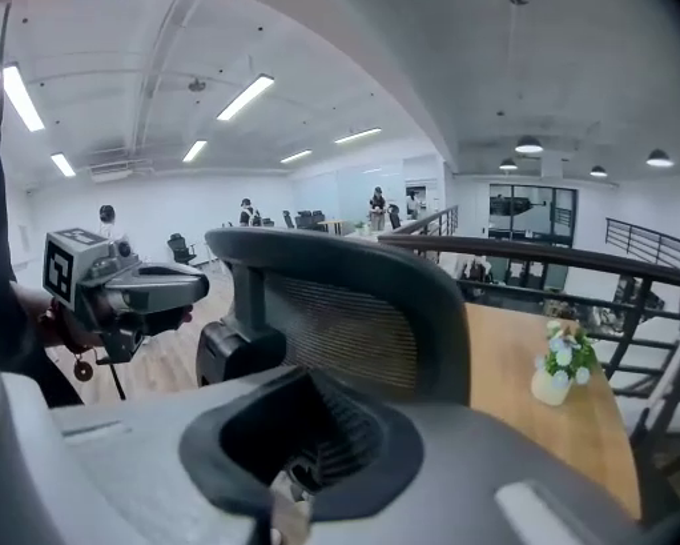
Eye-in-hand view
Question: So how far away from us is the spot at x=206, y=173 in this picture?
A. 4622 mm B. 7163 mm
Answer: A.

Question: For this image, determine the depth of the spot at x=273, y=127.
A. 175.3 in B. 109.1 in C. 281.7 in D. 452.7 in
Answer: A.

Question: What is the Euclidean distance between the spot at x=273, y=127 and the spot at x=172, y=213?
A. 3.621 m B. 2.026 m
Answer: A.

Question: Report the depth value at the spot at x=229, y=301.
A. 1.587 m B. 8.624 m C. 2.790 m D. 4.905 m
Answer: C.

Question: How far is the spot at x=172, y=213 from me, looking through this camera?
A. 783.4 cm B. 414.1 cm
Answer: B.

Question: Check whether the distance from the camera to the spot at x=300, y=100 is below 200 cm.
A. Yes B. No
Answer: B.

